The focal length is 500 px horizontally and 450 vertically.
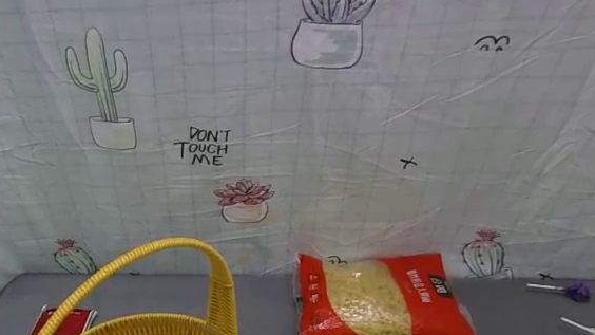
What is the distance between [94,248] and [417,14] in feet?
1.81

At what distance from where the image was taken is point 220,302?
1.751ft

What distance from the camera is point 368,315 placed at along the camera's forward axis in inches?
25.74

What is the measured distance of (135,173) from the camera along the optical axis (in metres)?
0.64

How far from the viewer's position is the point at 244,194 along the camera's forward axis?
690 millimetres

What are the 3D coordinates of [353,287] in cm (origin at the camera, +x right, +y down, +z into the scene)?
(7.8, 18.6, 69.9)

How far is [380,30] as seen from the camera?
0.59 metres

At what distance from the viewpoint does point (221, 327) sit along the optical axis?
0.55 meters

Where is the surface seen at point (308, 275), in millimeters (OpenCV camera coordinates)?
(18, 178, 736)

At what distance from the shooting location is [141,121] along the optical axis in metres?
0.61

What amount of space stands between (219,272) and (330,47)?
300 mm

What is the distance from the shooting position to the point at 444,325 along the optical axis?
2.172 ft

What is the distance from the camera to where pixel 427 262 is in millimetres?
776

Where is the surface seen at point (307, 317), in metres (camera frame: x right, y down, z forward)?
(0.015, 0.223, 0.653)
